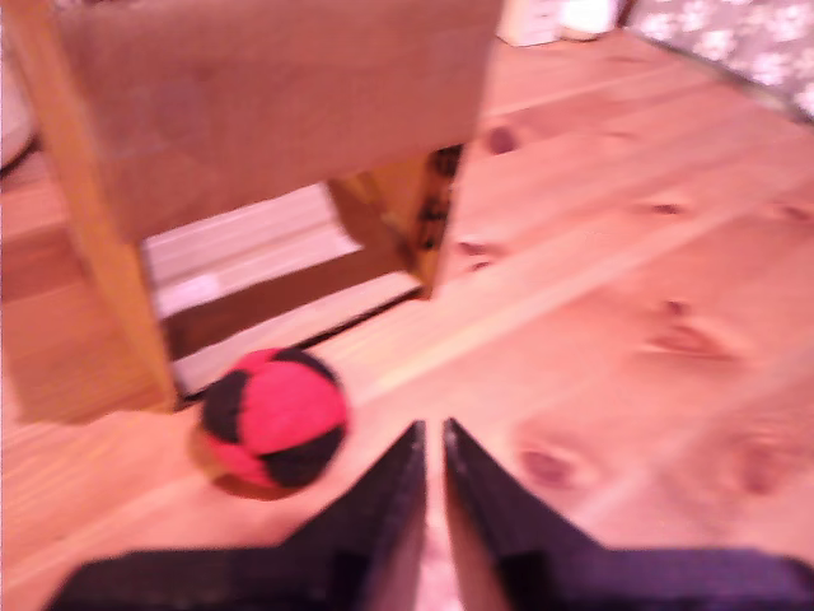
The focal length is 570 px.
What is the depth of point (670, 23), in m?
0.641
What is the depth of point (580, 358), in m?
0.312
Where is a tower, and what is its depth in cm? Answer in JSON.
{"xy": [256, 103], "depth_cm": 17.6}
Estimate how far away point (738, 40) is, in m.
0.600
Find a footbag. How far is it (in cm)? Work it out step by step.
Position in the image: (274, 418)
Edge pixels: (231, 368), (321, 472)
Span in the image = √((321 - 231)² + (472 - 368)²) = 138 px
True span ≈ 5.5 cm
Distance = focal length · true span / span in the image = 570 · 5.5 / 138 = 22.7 cm
